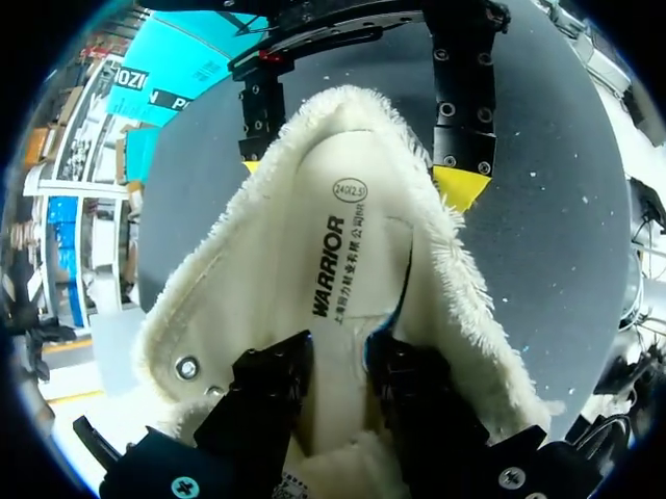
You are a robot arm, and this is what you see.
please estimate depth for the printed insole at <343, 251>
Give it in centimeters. 10.2
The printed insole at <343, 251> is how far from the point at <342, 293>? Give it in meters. 0.020
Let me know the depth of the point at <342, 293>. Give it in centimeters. 10.4
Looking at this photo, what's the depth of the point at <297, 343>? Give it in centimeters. 9.2
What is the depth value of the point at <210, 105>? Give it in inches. 7.6
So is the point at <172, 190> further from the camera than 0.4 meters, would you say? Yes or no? No
